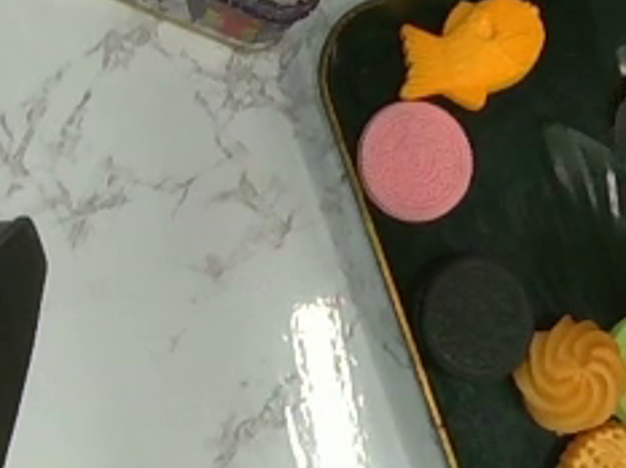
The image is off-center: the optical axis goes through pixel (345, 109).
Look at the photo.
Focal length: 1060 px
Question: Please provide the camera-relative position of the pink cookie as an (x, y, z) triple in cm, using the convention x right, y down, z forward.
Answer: 2.6, 1.8, 38.7

